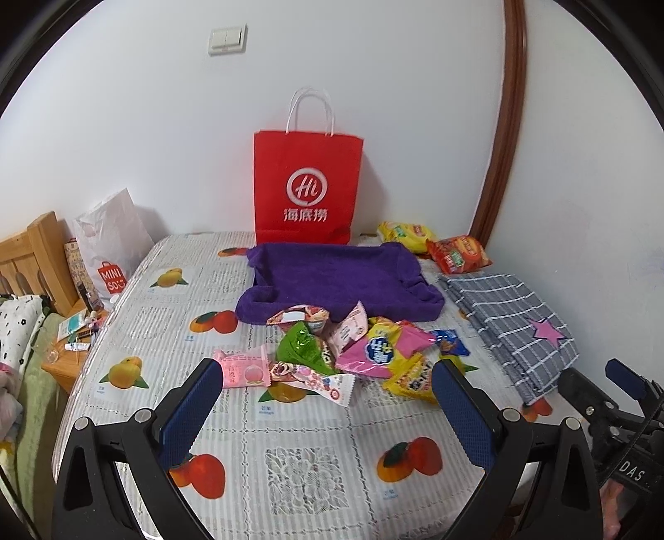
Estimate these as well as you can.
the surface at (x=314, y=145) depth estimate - 46 cm.
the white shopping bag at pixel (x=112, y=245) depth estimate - 45 cm.
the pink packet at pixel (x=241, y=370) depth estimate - 29 cm.
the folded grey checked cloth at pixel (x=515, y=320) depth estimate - 42 cm.
